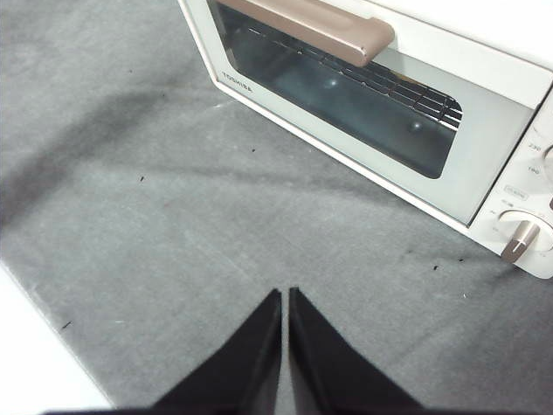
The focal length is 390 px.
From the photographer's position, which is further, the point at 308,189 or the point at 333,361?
the point at 308,189

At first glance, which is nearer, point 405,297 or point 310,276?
point 405,297

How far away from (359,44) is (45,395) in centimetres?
36.9

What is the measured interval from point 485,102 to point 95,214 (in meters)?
0.375

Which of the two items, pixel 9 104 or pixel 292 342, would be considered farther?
pixel 9 104

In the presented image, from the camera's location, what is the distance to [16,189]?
45.5 centimetres

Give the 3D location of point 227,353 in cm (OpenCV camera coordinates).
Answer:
(-1.0, 3.1, 8.4)

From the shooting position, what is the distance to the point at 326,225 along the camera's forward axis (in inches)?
14.65

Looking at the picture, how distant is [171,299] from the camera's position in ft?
1.191

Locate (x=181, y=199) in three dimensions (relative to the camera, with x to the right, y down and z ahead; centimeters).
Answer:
(-9.9, -0.8, 41.3)

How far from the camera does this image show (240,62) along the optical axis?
1.320 feet

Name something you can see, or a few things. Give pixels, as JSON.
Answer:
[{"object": "oven", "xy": [372, 95]}]

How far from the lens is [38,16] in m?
0.621

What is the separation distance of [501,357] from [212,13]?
0.365 metres

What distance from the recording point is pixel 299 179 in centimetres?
40.1

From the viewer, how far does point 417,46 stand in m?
0.209

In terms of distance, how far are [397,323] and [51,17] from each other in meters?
0.659

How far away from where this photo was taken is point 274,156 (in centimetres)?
42.0
